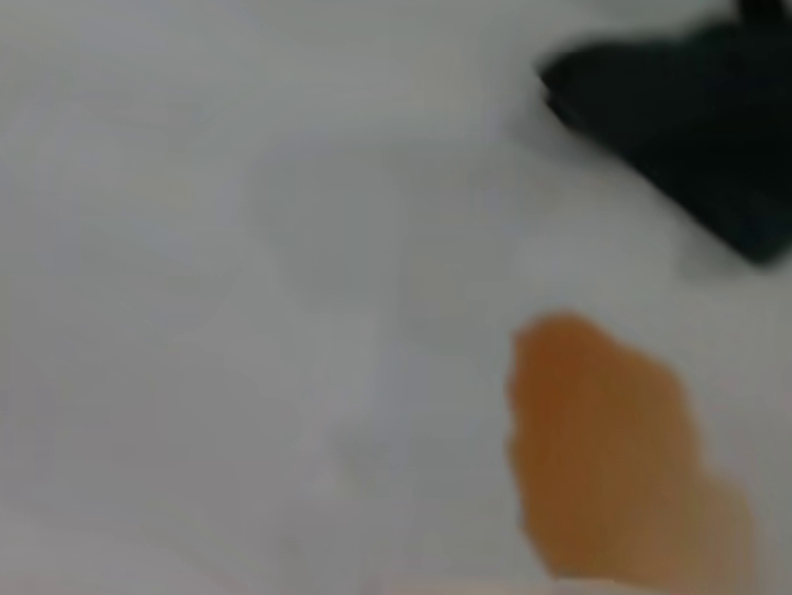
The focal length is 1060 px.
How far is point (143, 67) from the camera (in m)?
0.402
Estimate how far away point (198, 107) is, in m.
0.389
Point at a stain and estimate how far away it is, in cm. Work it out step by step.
Location: (621, 499)
Endpoints: (632, 348), (632, 583)
Span in the image = 583 - 348 = 235 px
Real span ≈ 7.2 cm
Distance = focal length * real span / span in the image = 1060 * 7.2 / 235 = 32.5 cm
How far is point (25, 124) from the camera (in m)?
0.388
